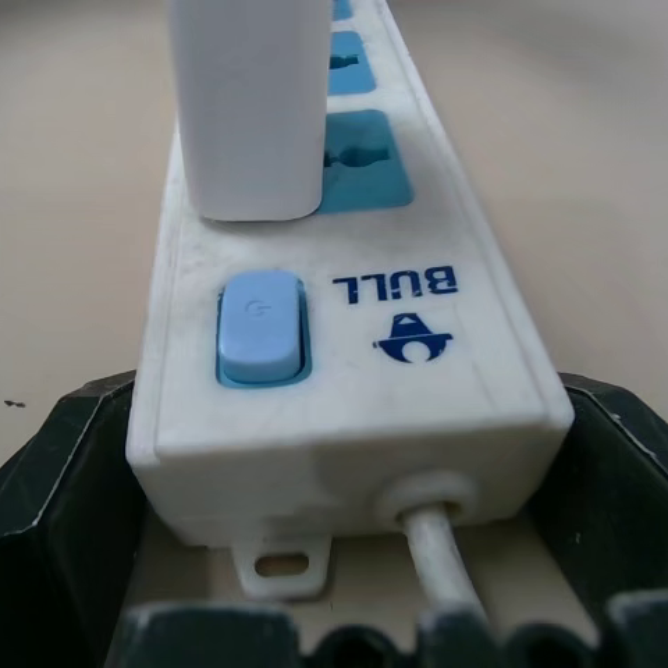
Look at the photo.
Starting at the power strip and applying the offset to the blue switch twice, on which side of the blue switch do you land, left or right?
left
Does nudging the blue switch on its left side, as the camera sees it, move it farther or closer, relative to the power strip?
closer
